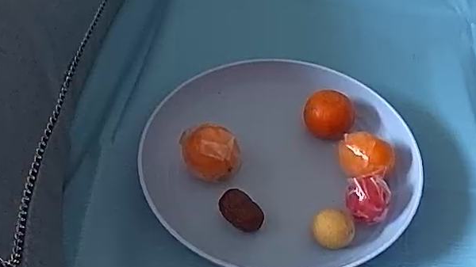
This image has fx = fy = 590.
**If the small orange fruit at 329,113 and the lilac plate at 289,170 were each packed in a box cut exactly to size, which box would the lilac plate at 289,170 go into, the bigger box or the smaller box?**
the bigger box

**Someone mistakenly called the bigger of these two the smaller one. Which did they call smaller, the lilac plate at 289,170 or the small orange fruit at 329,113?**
the lilac plate

